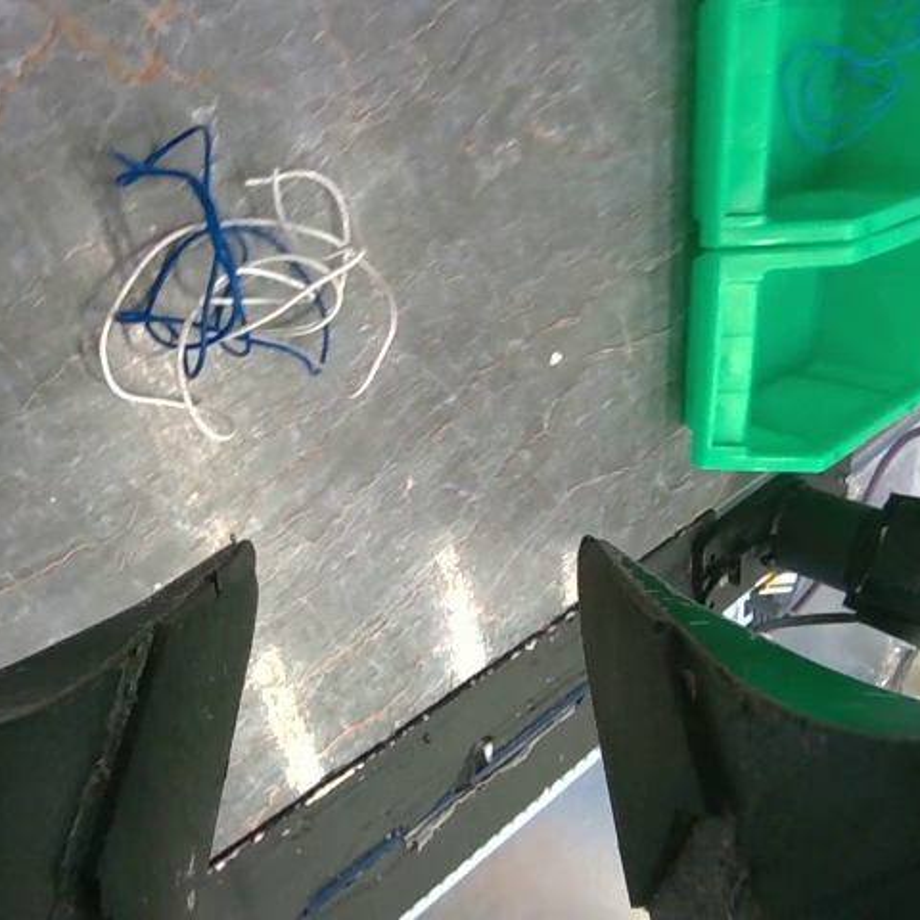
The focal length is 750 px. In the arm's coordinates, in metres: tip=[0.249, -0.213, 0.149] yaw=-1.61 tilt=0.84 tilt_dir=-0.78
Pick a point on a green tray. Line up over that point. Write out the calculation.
Green tray: at (782, 177)
Spot straight below the gripper: (169, 428)
Gap right in the picture: about 0.366 m
Gap up in the picture: about 0.097 m
Picture right, in the arm's axes = (cos(yaw), sin(yaw)) = (cos(-1.61), sin(-1.61)) = (-0.039, -0.999)
Picture up, in the arm's axes = (-sin(yaw), cos(yaw)) = (0.999, -0.039)
Move = gap right * picture right + gap up * picture up = 0.366 * (-0.039, -0.999) + 0.097 * (0.999, -0.039) = (0.083, -0.369) m
Goal = tip + move = (0.249, -0.213) + (0.083, -0.369) = (0.332, -0.582) m
Length of the move = sqrt(0.083^2 + (-0.369)^2) = 0.378 m
Lined up to begin with (within 0.02 m)? 0.378 >= 0.02, so no
